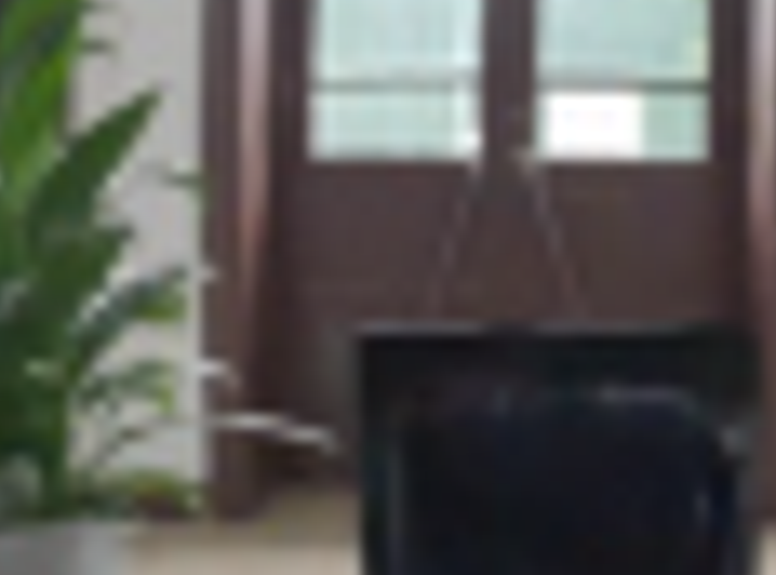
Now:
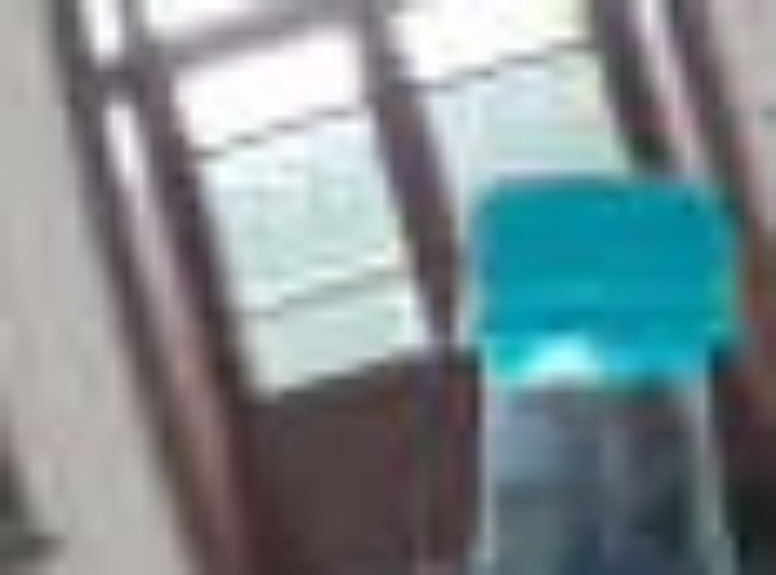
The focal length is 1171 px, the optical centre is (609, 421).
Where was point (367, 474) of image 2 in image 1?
[388, 255]
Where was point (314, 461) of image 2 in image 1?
[341, 227]
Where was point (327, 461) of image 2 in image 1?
[354, 231]
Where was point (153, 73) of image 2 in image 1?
out of view
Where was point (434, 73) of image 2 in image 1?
out of view
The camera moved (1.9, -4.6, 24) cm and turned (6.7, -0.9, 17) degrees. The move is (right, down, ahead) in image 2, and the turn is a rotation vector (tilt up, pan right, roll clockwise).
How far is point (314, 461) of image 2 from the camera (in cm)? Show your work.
In image 1: (341, 227)
Lens distortion: small
Without the rotation = (341, 227) rotated by (-6.7, 0.9, -17) degrees = (338, 447)
Disparity in x = 338 - 314 = 24 px
Pixels from centre = 338 - 609 = -271 px
Depth = (focal length * move right - pixels from centre * move ahead) / disparity = (1171 * 1.9 - (-271) * 24) / 24 = (2224.9 - (-6504)) / 24 = 8728.9 / 24 = 363.7 cm
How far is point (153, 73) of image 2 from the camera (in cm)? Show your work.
In image 1: out of view, so can't triangulate
Estimated depth ~ 340.0 cm
